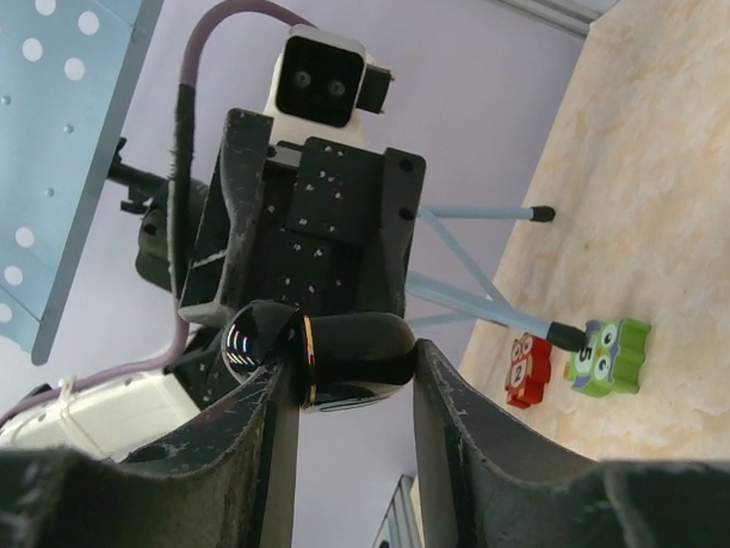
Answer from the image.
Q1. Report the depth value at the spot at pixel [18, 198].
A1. 504 mm

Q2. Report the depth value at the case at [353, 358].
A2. 123 mm

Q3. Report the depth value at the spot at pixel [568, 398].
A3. 415 mm

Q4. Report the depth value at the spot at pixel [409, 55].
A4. 735 mm

